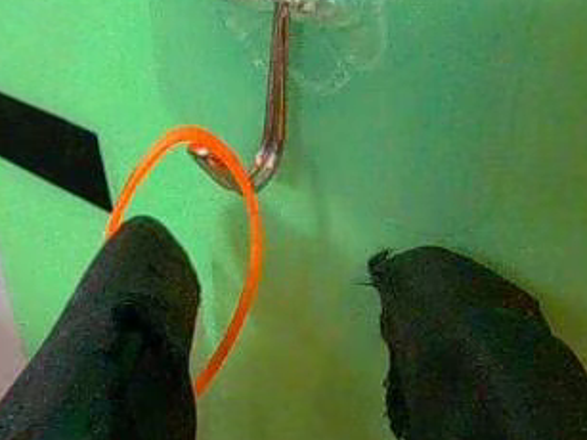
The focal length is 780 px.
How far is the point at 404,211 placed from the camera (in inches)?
3.93

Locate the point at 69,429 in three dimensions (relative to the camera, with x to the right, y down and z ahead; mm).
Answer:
(-18, 17, 63)

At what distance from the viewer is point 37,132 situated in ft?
0.497

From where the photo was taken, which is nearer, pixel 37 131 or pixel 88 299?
pixel 88 299

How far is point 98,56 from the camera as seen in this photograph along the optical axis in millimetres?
124

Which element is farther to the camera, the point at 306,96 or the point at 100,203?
the point at 100,203

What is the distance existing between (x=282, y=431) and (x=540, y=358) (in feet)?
0.216

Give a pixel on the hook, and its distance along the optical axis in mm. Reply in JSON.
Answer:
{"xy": [276, 102], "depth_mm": 100}

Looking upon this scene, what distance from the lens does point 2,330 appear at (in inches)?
8.72

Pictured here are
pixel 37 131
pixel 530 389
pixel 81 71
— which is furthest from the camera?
pixel 37 131

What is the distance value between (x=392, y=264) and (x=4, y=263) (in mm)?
130

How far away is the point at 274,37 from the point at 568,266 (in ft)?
0.145

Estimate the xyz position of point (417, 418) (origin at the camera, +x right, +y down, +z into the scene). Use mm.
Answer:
(14, 22, 87)

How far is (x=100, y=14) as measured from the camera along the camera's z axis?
0.118 m

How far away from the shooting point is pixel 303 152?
105 mm

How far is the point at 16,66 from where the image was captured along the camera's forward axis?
0.143 metres

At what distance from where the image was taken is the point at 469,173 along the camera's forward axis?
0.092 m

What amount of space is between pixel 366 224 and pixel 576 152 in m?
0.031
